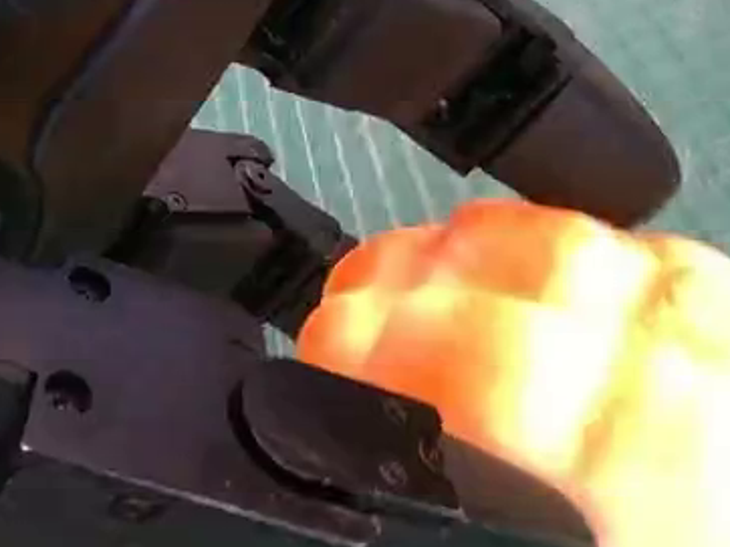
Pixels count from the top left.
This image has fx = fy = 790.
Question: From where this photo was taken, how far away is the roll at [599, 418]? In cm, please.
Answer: 9.3 centimetres.

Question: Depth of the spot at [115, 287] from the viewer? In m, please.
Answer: 0.071 metres.

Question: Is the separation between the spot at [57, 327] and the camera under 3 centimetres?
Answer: No.

